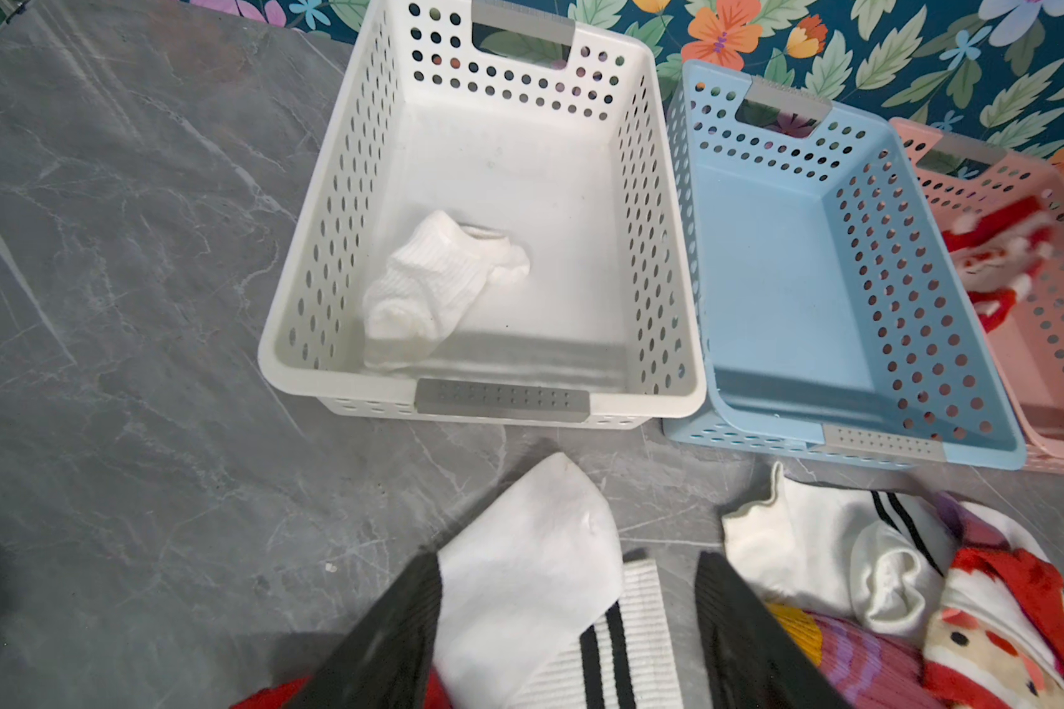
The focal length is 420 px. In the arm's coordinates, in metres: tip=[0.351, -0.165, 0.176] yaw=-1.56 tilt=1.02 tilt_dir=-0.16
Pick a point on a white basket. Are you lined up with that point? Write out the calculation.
White basket: at (531, 149)
Going straight down, the gripper lands at: (504, 586)
Error right in the image ≈ -0.004 m
Error up in the image ≈ 0.315 m
Image right, in the arm's axes = (cos(yaw), sin(yaw)) = (cos(-1.56), sin(-1.56)) = (0.011, -1.000)
Image up, in the arm's axes = (-sin(yaw), cos(yaw)) = (1.000, 0.011)
Move = error right × image right + error up × image up = -0.004 × (0.011, -1.000) + 0.315 × (1.000, 0.011) = (0.315, 0.007) m
Target = tip + move = (0.351, -0.165) + (0.315, 0.007) = (0.666, -0.158) m
Distance to move = √(0.315² + 0.007²) = 0.315 m
Lined up (within 0.02 m)? 0.315 ≥ 0.02, so no
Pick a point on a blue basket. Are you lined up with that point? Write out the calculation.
Blue basket: at (852, 370)
Going straight down, the gripper lands at: (504, 586)
Error right in the image ≈ 0.282 m
Error up in the image ≈ 0.150 m
Image right, in the arm's axes = (cos(yaw), sin(yaw)) = (cos(-1.56), sin(-1.56)) = (0.011, -1.000)
Image up, in the arm's axes = (-sin(yaw), cos(yaw)) = (1.000, 0.011)
Move = error right × image right + error up × image up = 0.282 × (0.011, -1.000) + 0.150 × (1.000, 0.011) = (0.153, -0.280) m
Target = tip + move = (0.351, -0.165) + (0.153, -0.280) = (0.504, -0.445) m
Distance to move = √(0.153² + (-0.280)²) = 0.319 m
Lined up (within 0.02 m)? 0.319 ≥ 0.02, so no
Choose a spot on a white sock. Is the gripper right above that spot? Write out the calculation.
White sock: at (440, 270)
Going straight down, the gripper lands at: (504, 586)
Error right in the image ≈ -0.057 m
Error up in the image ≈ 0.165 m
Image right, in the arm's axes = (cos(yaw), sin(yaw)) = (cos(-1.56), sin(-1.56)) = (0.011, -1.000)
Image up, in the arm's axes = (-sin(yaw), cos(yaw)) = (1.000, 0.011)
Move = error right × image right + error up × image up = -0.057 × (0.011, -1.000) + 0.165 × (1.000, 0.011) = (0.164, 0.059) m
Target = tip + move = (0.351, -0.165) + (0.164, 0.059) = (0.515, -0.106) m
Distance to move = √(0.164² + 0.059²) = 0.174 m
Lined up (within 0.02 m)? 0.174 ≥ 0.02, so no
